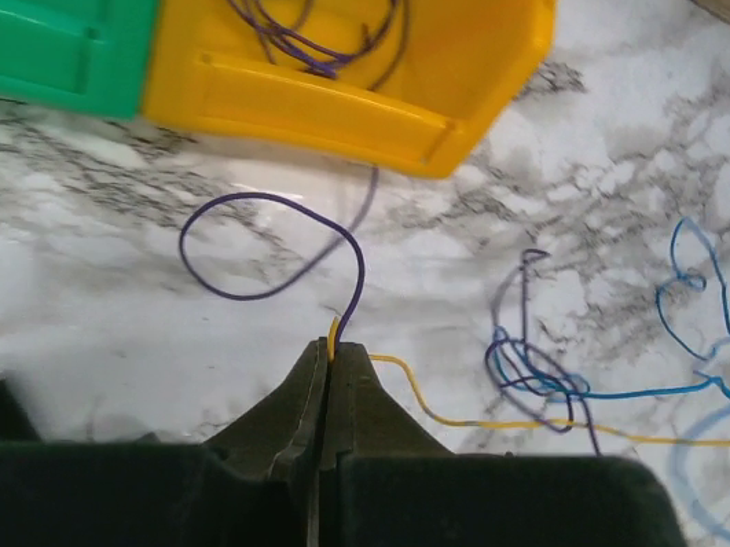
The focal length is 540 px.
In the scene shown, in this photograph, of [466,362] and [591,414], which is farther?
[591,414]

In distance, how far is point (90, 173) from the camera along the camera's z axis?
185 mm

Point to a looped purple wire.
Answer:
(359, 275)

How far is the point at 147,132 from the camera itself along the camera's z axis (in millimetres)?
194

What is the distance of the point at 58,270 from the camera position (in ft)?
0.596

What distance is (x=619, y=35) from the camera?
0.316m

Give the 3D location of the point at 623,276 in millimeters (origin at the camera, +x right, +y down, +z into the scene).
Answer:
(158, 2, 328)

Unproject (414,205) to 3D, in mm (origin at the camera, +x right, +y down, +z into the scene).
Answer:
(23, -31, 251)

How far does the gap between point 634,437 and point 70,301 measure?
0.332 m

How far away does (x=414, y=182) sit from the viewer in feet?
0.823

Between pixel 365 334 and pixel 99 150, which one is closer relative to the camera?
pixel 99 150

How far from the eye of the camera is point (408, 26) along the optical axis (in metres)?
0.240

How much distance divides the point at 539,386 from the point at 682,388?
0.140 metres

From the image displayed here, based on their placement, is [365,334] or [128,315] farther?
[365,334]

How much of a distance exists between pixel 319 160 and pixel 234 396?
103 millimetres

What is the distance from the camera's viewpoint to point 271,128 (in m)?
0.181

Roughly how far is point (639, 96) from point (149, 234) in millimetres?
294

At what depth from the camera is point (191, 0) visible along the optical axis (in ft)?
0.457
